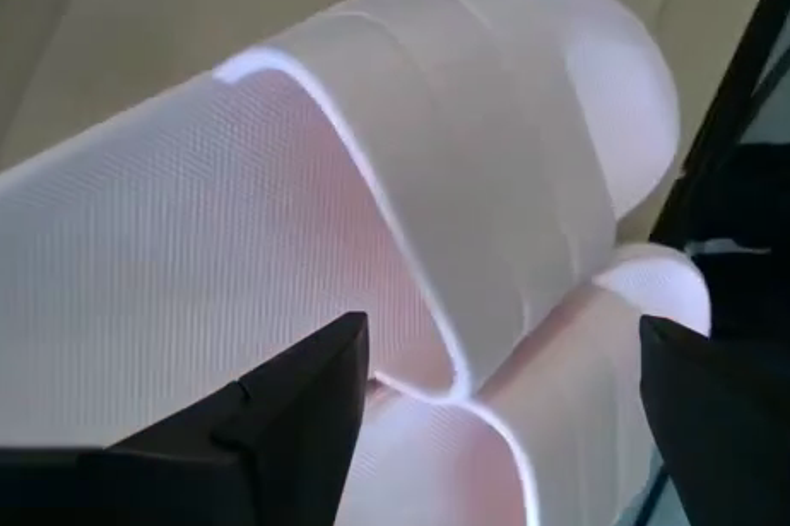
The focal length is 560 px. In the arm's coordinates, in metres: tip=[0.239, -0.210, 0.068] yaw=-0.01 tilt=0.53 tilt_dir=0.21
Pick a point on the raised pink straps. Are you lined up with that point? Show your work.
Raised pink straps: pixel (424, 190)
Where the gripper would land: (472, 317)
Offset right in the picture ≈ -0.009 m
Offset up in the picture ≈ 0.029 m
Picture right, in the arm's axes = (cos(yaw), sin(yaw)) = (cos(-0.01), sin(-0.01)) = (1.000, -0.010)
Picture up, in the arm's axes = (-sin(yaw), cos(yaw)) = (0.010, 1.000)
Move = offset right × picture right + offset up × picture up = -0.009 × (1.000, -0.010) + 0.029 × (0.010, 1.000) = (-0.009, 0.029) m
New position = tip + move = (0.239, -0.210) + (-0.009, 0.029) = (0.230, -0.181) m
Distance to move = √((-0.009)² + 0.029²) = 0.030 m
Lined up (within 0.02 m)? 0.030 ≥ 0.02, so no
